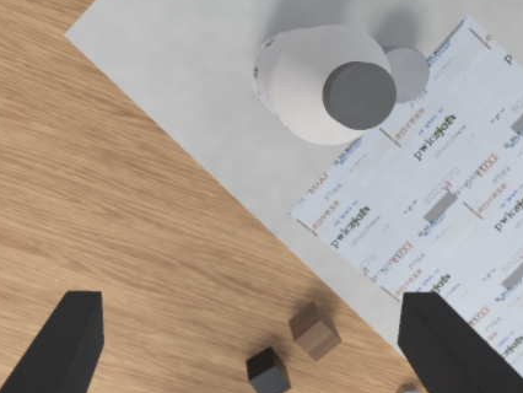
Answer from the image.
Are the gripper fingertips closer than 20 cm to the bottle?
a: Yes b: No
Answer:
a
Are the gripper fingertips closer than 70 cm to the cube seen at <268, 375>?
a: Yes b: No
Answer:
a
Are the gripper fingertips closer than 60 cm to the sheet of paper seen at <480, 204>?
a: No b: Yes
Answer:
b
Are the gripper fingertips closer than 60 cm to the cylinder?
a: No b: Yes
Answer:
b
